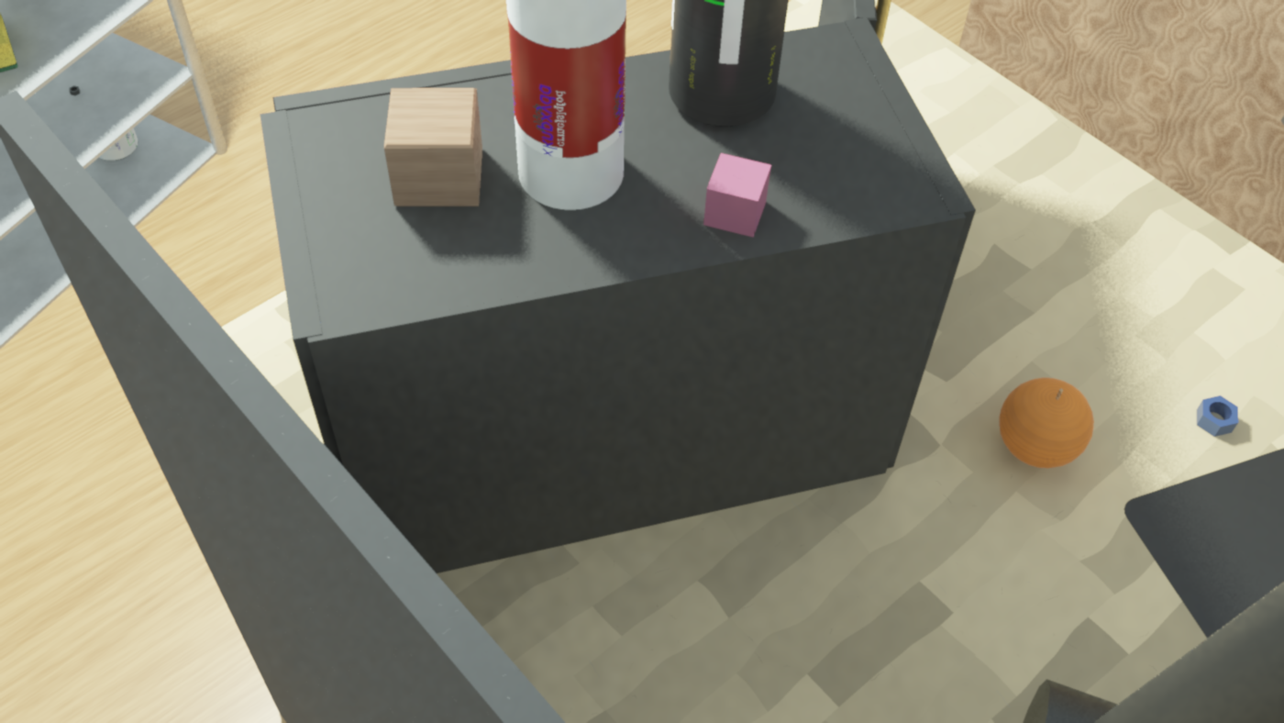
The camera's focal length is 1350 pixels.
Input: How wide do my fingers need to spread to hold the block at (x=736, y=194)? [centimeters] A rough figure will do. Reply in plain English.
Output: 3 cm
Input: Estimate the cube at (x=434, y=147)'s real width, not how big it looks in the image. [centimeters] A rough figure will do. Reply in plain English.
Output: It's about 5 cm across.
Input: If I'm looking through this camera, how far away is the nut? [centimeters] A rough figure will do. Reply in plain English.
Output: That's 101 cm.
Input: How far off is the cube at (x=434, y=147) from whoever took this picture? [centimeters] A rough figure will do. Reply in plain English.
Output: Roughly 72 cm.
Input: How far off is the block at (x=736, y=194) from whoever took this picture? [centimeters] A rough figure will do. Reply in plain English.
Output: Its depth is about 73 cm.
